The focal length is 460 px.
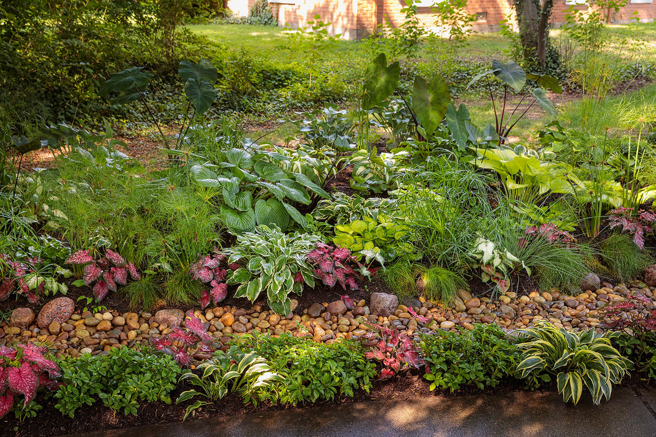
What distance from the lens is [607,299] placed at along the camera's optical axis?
2908mm

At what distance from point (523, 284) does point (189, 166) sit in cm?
243

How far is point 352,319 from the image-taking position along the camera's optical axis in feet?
8.80

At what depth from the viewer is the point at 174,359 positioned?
2131mm

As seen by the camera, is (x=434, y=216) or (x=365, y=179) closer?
(x=434, y=216)

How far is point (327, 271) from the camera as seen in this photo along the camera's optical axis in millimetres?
2779

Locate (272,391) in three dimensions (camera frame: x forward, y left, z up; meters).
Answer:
(2.05, 0.25, -0.78)

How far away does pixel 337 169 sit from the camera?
437cm

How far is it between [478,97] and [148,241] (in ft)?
23.1

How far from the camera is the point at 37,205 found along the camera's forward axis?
329 centimetres

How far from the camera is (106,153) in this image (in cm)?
353

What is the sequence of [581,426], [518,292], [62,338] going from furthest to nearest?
[518,292] > [62,338] > [581,426]

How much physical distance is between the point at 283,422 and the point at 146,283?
1.27 meters

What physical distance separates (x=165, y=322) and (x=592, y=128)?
3.99m

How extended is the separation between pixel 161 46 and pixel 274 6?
36.0 ft

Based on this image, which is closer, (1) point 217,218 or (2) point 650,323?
(2) point 650,323

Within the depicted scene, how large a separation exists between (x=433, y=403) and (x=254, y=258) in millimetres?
1259

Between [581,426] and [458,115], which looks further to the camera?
[458,115]

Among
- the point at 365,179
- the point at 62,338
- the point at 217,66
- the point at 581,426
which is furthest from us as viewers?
the point at 217,66

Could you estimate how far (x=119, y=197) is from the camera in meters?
2.83

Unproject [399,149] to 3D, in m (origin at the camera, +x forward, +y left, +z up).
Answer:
(4.28, -0.67, 0.65)

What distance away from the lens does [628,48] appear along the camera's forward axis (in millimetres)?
9367

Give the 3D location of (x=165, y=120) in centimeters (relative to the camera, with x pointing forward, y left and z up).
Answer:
(660, 235, 142)
